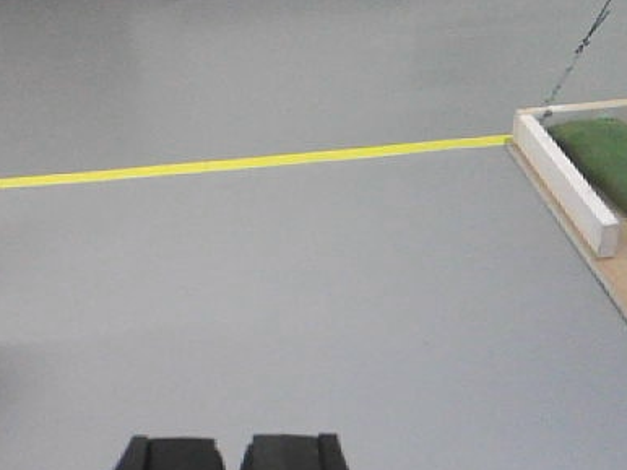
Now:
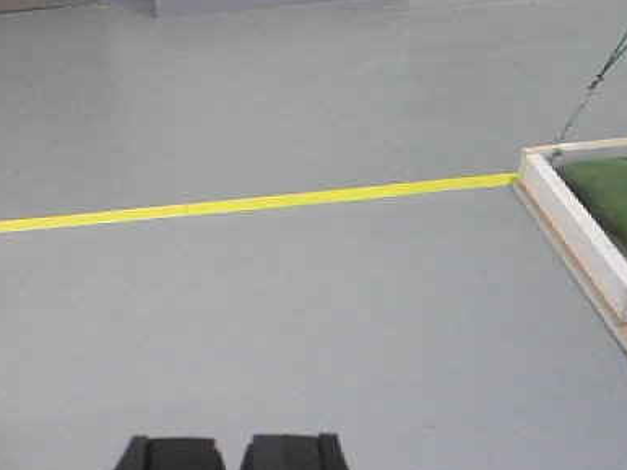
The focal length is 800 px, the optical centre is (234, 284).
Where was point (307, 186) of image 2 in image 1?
[318, 146]
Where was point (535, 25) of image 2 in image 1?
[535, 5]
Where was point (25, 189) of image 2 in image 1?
[57, 149]
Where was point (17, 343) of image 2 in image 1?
[55, 277]
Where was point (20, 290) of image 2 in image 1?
[56, 234]
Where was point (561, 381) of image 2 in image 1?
[541, 306]
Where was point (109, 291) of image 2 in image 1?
[137, 235]
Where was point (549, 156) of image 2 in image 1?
[540, 117]
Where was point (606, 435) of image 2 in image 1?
[579, 349]
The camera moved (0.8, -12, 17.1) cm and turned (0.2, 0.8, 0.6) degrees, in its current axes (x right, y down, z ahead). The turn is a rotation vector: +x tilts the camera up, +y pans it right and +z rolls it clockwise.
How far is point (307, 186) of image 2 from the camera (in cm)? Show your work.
Same point in image 1: (318, 146)
Lens distortion: small
Corrected for the turn = (318, 146) rotated by (-0.2, -0.8, -0.6) degrees = (305, 148)
Disparity in y = 148 - 186 = -38 px
Pixels from centre = 148 - 284 = -136 px
Depth = (focal length * move down - pixels from centre * move ahead) / disparity = (800 * (-12) - (-136) * 17.1) / (-38) = (-9600 - (-2325.6)) / (-38) = -7274.4 / (-38) = 191.4 cm
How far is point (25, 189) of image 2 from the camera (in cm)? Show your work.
Same point in image 1: (57, 149)
Lens distortion: small
Corrected for the turn = (57, 149) rotated by (-0.2, -0.8, -0.6) degrees = (44, 153)
Disparity in y = 153 - 189 = -36 px
Pixels from centre = 153 - 284 = -131 px
Depth = (focal length * move down - pixels from centre * move ahead) / disparity = (800 * (-12) - (-131) * 17.1) / (-36) = (-9600 - (-2240.1)) / (-36) = -7359.9 / (-36) = 204.4 cm
